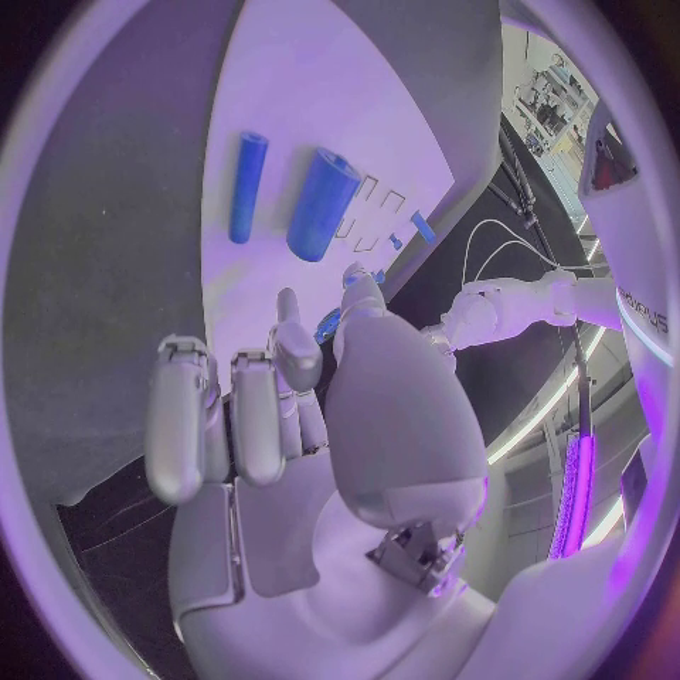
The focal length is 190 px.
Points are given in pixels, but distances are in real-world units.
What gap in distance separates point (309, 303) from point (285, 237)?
0.13 meters

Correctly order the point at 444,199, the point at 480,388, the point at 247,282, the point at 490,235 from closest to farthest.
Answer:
the point at 247,282 → the point at 444,199 → the point at 490,235 → the point at 480,388

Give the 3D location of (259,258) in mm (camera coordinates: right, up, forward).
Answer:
(-58, 52, 141)

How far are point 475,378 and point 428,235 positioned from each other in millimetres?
923

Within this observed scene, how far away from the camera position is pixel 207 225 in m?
0.09

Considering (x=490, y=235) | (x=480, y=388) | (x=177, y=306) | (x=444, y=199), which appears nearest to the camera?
(x=177, y=306)

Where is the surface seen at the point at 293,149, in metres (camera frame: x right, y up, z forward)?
(-0.023, 0.089, 0.090)

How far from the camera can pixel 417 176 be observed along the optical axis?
186 mm

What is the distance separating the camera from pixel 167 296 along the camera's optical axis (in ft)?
0.34

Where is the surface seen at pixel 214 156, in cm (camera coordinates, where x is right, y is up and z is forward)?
(-5.7, 7.0, 6.5)

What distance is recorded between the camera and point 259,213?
0.11 m

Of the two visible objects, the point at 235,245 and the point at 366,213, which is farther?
the point at 366,213

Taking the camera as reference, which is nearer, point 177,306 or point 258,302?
point 177,306

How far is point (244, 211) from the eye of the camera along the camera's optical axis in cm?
8.7

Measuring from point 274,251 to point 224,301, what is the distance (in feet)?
0.18

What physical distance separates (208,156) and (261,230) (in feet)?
0.19

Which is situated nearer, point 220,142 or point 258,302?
point 220,142

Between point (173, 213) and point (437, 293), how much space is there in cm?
81.4

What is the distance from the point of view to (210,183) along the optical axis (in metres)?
0.07

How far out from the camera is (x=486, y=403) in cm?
84.6

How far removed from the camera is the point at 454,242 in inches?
24.16

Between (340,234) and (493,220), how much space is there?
0.72m

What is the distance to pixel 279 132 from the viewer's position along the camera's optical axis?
77 millimetres
